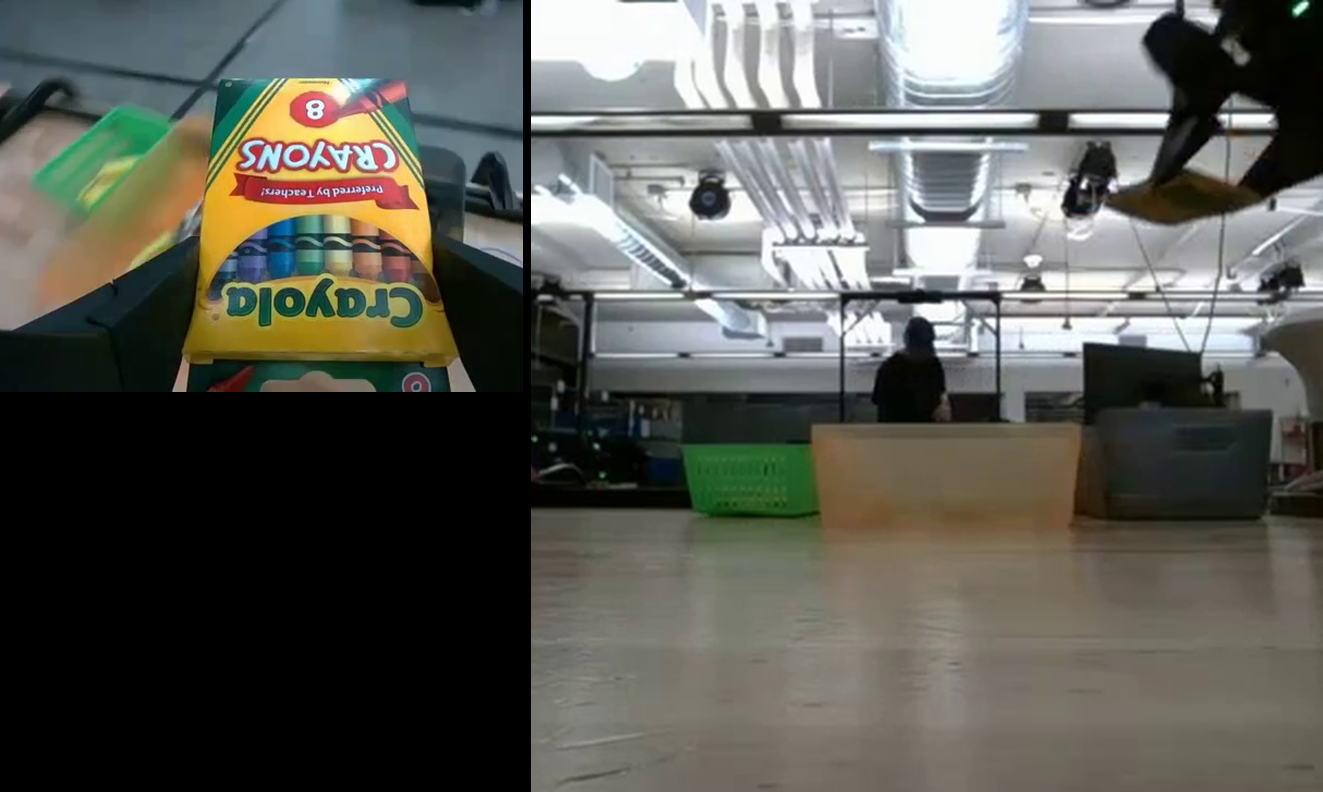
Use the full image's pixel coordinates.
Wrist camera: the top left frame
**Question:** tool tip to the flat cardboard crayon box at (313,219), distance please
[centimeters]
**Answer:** 1.5 cm.

